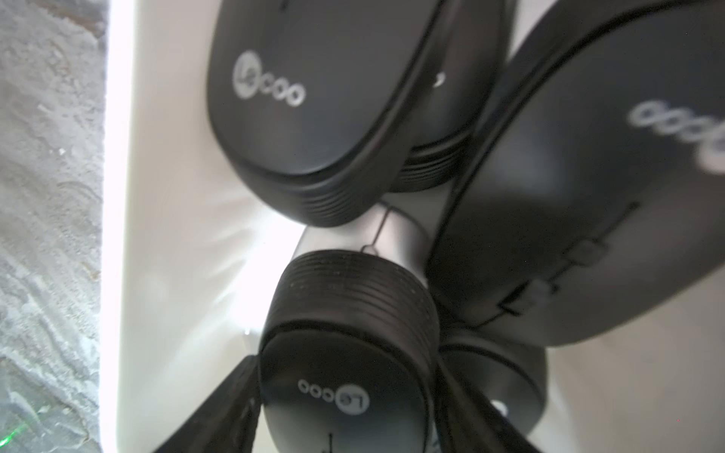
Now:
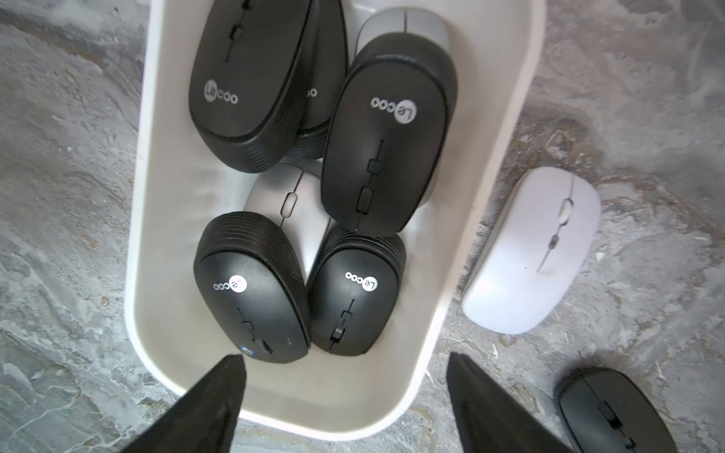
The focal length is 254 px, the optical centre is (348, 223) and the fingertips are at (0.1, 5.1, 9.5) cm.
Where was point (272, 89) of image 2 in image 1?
[380, 78]
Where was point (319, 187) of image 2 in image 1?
[425, 248]
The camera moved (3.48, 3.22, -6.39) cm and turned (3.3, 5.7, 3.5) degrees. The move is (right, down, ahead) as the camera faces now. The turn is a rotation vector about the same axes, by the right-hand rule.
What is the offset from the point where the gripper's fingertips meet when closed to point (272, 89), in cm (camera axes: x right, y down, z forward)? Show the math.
Same point in image 1: (380, 78)
Lens distortion: small
Corrected for the turn = (380, 78) rotated by (-3.3, -5.7, -3.5) degrees = (346, 97)
Shift in x = 346 − 272 = 74 px
Pixels from centre = 346 − 348 = -2 px
Depth = (focal length × move right − pixels from centre × move ahead) ÷ shift = (254 × 3.48 − (-2) × (-6.39)) ÷ 74 = (883.92 − 12.78) ÷ 74 = 871.14 ÷ 74 = 11.8 cm
Right of the camera ≈ -3.5 cm
Down from the camera ≈ -5.8 cm
From the fingertips = (right, down, depth) − fingertips = (-3.5, -5.8, 11.8) − (0.1, 5.1, 9.5) = (-3.6, -10.9, 2.3) cm
Between the fingers? no
